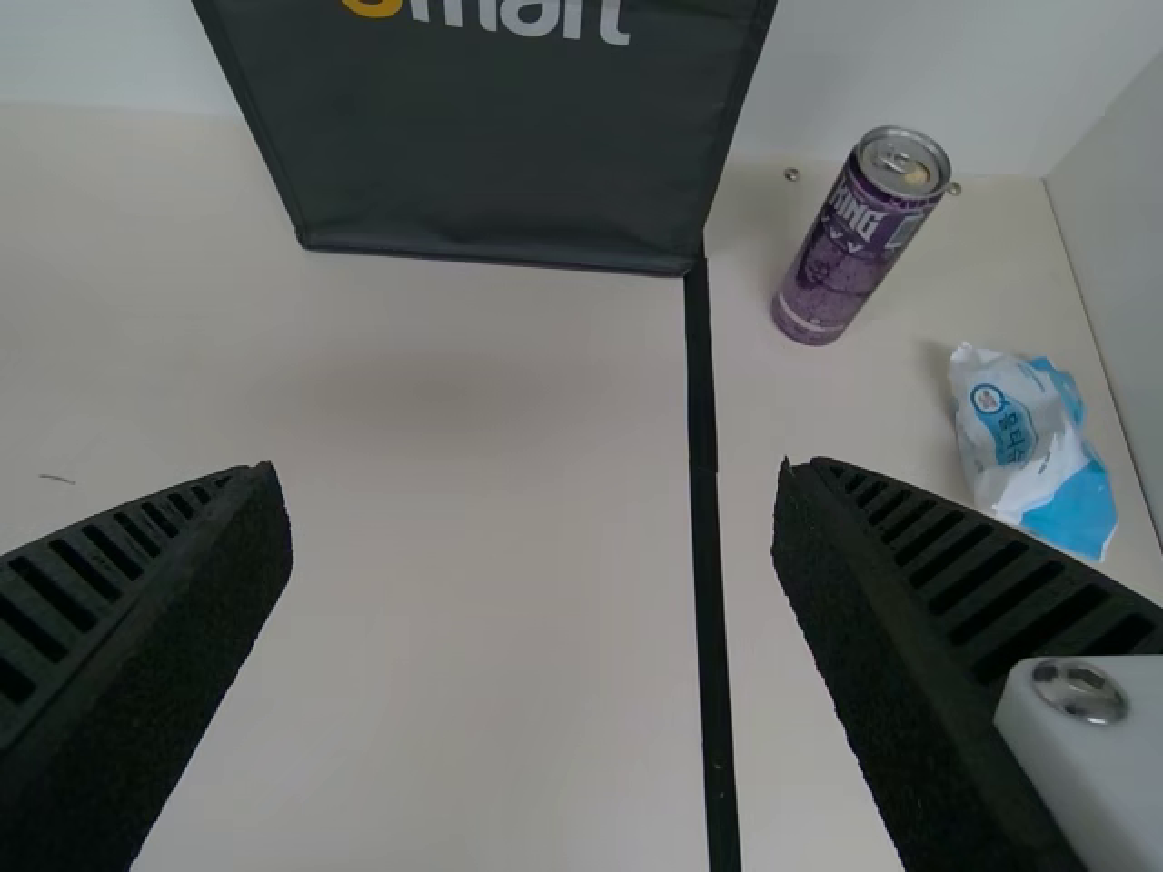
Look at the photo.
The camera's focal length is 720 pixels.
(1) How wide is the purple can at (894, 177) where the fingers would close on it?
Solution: Roughly 5.2 cm
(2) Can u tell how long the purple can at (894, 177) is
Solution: Roughly 15.4 cm
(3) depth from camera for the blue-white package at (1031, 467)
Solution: Roughly 43.0 cm
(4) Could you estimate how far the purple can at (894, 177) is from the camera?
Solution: Roughly 39.8 cm
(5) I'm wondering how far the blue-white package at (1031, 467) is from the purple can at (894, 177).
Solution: Roughly 19.4 cm
